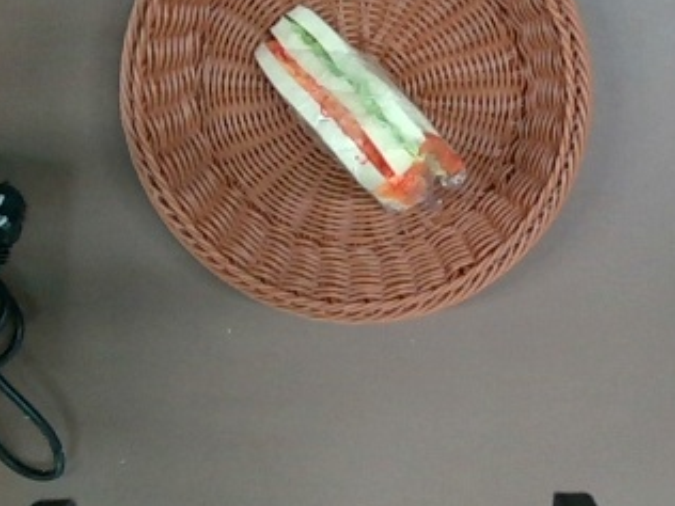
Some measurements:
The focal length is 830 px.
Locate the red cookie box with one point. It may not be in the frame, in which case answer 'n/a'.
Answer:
n/a
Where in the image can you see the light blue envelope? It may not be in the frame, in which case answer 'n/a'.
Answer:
n/a
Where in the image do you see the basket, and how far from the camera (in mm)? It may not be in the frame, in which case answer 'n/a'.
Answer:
[231, 193], 562 mm
